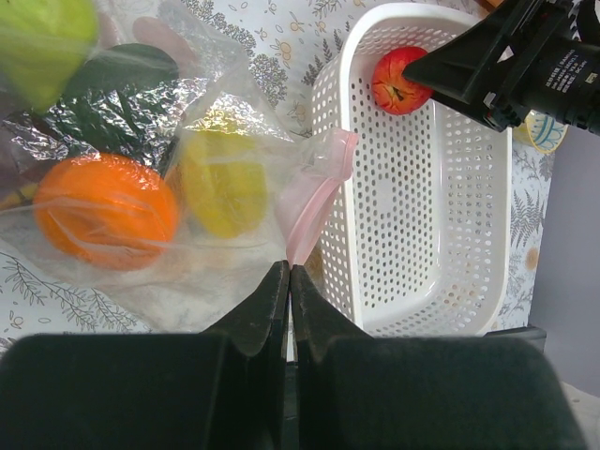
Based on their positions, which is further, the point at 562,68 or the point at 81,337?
the point at 562,68

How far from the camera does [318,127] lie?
34.8 centimetres

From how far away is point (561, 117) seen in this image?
284 mm

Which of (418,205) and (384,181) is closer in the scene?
(384,181)

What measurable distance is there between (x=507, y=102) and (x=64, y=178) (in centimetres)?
33.4

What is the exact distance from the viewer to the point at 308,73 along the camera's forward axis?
0.374 metres

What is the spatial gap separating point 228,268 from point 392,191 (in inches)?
8.67

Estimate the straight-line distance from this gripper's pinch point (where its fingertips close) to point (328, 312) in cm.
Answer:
5.6

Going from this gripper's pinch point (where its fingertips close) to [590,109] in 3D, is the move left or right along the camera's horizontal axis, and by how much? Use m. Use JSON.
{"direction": "right", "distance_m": 0.218}

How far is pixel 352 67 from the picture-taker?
15.43 inches

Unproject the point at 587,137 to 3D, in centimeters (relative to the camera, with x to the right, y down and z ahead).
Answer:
(51.4, -15.9, 63.4)

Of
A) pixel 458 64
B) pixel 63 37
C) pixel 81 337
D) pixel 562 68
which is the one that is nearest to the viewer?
pixel 81 337

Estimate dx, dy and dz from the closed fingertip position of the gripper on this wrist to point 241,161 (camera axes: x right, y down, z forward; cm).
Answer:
(-3.9, -7.1, 14.1)

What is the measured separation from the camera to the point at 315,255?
1.301 ft

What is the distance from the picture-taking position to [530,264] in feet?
2.073

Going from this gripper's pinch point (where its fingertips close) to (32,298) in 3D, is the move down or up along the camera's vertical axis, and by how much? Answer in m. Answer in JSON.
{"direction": "down", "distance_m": 0.036}

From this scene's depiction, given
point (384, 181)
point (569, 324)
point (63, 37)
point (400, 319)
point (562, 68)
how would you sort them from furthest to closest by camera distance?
point (569, 324) → point (400, 319) → point (384, 181) → point (562, 68) → point (63, 37)

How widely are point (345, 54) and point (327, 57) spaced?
0.329ft

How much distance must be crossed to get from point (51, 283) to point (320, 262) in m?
0.248

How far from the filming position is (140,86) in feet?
0.864

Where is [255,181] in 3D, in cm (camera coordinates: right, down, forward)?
(-3.0, -3.8, 29.9)

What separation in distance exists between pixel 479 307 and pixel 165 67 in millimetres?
434

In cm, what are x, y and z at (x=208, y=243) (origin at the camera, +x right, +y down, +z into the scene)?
(-7.4, 1.3, 32.4)

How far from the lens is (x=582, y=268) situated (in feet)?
2.092

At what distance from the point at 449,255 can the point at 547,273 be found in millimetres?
332

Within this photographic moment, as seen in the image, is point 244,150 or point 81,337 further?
point 244,150

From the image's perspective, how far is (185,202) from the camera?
0.927 ft
